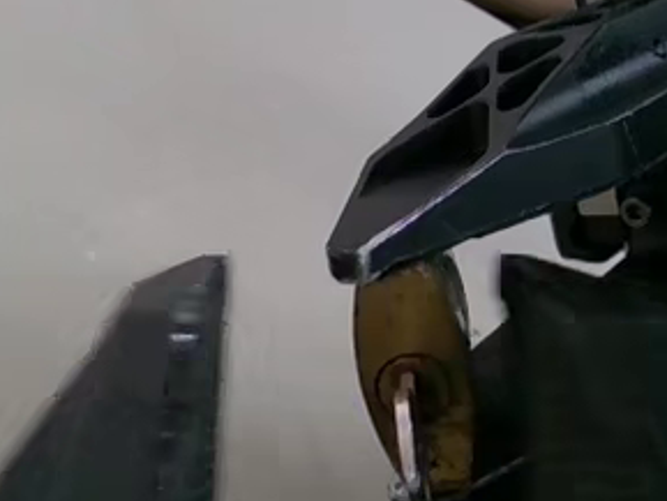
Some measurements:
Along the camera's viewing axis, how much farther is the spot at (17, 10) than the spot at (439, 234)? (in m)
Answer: 0.263 metres
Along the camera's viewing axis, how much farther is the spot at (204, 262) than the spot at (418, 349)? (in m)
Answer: 0.023 metres
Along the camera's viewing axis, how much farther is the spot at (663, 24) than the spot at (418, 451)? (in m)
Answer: 0.021 metres
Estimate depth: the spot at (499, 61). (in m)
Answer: 0.113 metres
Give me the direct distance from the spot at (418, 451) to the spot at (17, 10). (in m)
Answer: 0.315 metres
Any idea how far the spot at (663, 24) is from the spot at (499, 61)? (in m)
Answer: 0.022 metres
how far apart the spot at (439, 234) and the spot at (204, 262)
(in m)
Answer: 0.035 metres
